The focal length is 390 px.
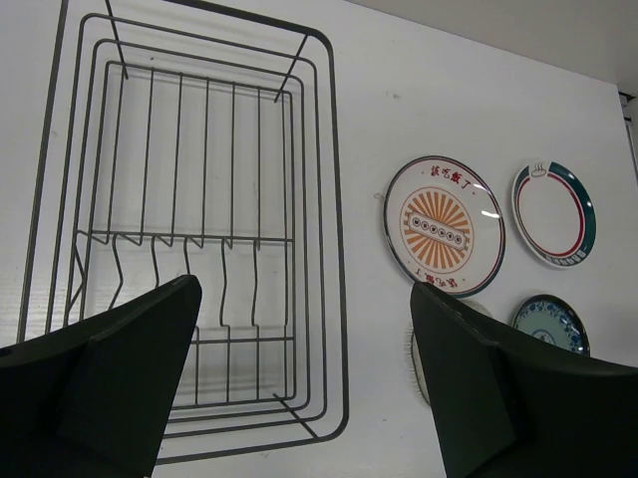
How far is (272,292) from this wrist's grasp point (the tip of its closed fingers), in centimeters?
30.6

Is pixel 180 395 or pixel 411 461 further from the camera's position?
pixel 411 461

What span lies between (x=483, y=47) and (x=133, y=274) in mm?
654

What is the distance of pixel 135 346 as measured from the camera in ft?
0.330

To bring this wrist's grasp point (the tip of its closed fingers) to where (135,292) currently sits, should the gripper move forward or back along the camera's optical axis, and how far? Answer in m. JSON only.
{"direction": "forward", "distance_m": 0.249}

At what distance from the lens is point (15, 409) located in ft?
0.202

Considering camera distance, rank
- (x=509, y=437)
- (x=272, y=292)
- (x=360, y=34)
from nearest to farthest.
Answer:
(x=509, y=437)
(x=272, y=292)
(x=360, y=34)

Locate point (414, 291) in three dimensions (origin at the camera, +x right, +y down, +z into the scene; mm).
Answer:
(36, 18, 147)

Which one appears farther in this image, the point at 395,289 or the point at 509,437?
the point at 395,289

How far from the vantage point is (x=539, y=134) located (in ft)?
2.184

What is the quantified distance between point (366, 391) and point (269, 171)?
28.9 cm

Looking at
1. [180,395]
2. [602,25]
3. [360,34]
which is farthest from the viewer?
[602,25]

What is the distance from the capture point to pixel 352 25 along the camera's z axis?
0.574 metres

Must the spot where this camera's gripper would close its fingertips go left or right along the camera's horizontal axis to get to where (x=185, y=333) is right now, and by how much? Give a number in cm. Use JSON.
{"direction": "left", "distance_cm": 4.1}

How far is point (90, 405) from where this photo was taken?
3.20 inches

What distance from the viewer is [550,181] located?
648 millimetres

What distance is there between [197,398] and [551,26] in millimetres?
751

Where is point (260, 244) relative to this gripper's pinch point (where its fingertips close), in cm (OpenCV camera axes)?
(-6.2, -1.5, 30.8)

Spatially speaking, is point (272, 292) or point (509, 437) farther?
point (272, 292)

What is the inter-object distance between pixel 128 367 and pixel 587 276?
0.725 m

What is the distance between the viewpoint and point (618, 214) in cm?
69.5

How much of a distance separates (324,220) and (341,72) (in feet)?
0.726

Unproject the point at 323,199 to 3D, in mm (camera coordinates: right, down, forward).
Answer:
(6, -55, 498)

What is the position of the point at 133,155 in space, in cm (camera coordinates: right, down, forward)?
(-20.3, -9.5, 42.6)

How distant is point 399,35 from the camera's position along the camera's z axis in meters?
0.602

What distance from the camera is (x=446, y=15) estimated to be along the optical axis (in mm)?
606

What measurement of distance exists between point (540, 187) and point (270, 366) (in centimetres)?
51.8
